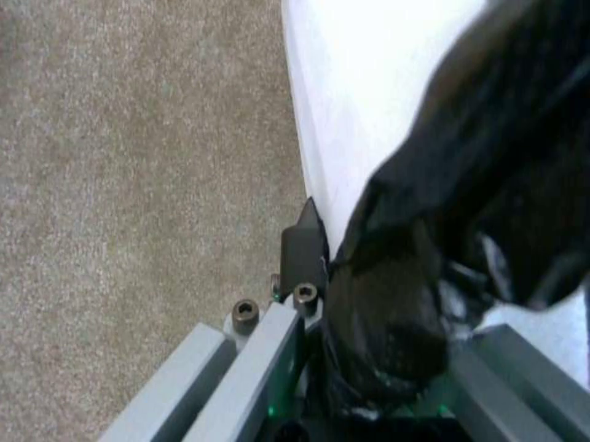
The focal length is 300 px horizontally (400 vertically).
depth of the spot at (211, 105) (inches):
11.4
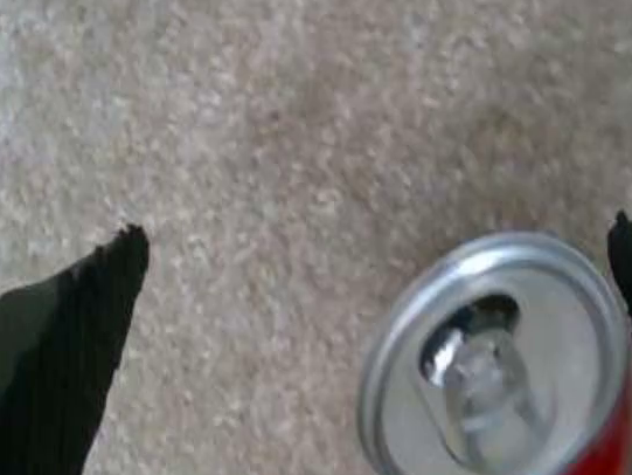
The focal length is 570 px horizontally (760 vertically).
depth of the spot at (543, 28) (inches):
5.0
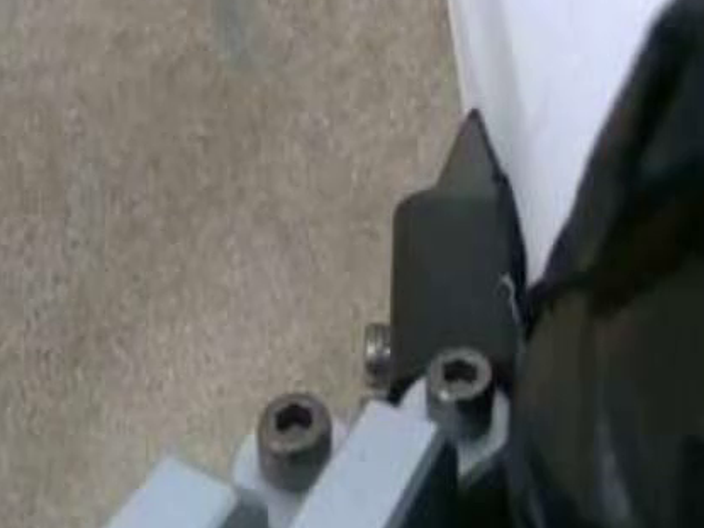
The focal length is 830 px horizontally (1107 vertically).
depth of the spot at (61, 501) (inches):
13.5
